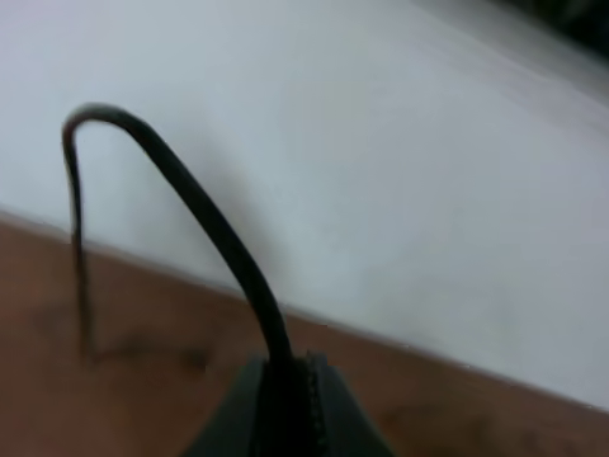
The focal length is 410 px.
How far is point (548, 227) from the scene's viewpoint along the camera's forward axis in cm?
39.4

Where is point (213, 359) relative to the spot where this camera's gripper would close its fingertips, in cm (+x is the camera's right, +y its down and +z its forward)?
(-9.6, 11.1, 35.6)

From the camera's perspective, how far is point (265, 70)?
308 millimetres

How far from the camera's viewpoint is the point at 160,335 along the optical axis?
17.41 inches

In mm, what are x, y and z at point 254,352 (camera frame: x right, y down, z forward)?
(-59, 144, 477)

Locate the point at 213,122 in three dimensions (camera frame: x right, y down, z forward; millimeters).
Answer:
(-75, -88, 339)

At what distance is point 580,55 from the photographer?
28.8cm

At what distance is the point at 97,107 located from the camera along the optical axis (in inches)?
13.29

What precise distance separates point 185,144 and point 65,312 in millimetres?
224

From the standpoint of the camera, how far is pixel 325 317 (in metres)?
0.53

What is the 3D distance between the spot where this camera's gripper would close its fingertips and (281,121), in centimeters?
26.9

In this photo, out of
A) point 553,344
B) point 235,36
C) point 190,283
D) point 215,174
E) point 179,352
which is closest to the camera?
point 235,36

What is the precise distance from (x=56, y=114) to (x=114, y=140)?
0.05 metres

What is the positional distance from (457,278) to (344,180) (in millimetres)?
180

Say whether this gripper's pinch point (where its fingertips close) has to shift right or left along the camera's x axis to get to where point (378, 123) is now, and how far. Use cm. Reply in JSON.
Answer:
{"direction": "right", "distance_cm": 6.3}

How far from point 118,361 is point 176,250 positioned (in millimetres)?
129

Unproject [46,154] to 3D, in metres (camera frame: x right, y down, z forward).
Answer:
(-0.244, -0.070, 0.379)

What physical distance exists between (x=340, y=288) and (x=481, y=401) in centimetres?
27.7

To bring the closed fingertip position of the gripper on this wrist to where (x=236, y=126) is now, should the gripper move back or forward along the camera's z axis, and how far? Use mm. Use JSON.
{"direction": "forward", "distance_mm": 246}

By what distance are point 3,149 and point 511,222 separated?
0.49 meters

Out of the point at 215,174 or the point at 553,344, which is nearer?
the point at 215,174

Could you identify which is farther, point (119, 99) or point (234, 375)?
point (234, 375)

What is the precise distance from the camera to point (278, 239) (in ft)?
1.41

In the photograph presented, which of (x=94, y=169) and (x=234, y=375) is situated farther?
(x=234, y=375)

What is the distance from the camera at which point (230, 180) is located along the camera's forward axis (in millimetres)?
380

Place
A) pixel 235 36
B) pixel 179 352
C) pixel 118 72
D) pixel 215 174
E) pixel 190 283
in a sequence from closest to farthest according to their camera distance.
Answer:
pixel 235 36 < pixel 118 72 < pixel 215 174 < pixel 179 352 < pixel 190 283

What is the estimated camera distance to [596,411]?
65.7 centimetres
